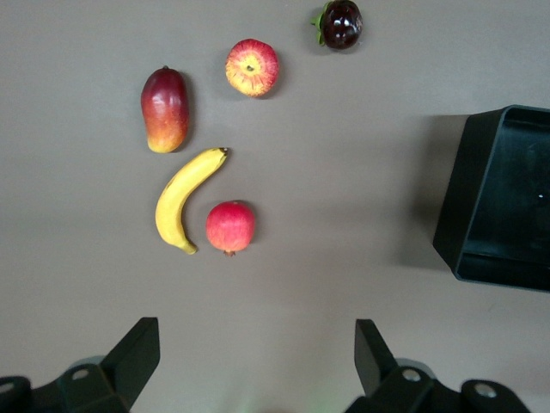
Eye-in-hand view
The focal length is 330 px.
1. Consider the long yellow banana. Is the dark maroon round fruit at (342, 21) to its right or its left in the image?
Right.
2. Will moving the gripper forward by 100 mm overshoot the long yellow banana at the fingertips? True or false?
False.
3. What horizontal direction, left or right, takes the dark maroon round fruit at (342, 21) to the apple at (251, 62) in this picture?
Left.
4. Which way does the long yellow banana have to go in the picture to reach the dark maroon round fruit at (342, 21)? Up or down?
Up.
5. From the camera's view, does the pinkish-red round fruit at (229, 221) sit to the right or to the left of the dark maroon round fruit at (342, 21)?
Left.
